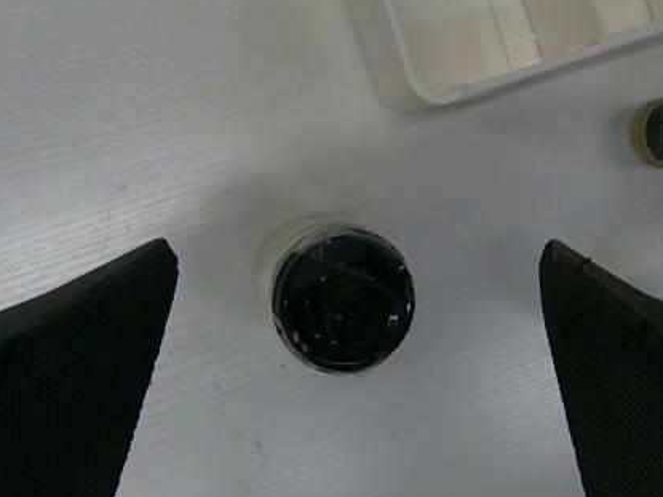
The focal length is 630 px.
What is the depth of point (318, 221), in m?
0.348
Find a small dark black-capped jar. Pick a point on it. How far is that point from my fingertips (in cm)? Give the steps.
Where the fingertips would meet: at (353, 248), depth ≈ 14.9 cm
Small dark black-capped jar: at (337, 288), depth ≈ 23.8 cm
Ahead = object depth - fingertip depth = 23.8 - 14.9 = 8.9 cm
Right of the fingertips ≈ -0.9 cm
Down from the fingertips ≈ 2.5 cm
Straight-line distance = √(ahead² + right² + down²) = √(8.9² + (-0.9)² + 2.5²) = 9.3 cm
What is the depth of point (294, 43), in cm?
35.5
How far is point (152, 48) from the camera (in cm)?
33.6
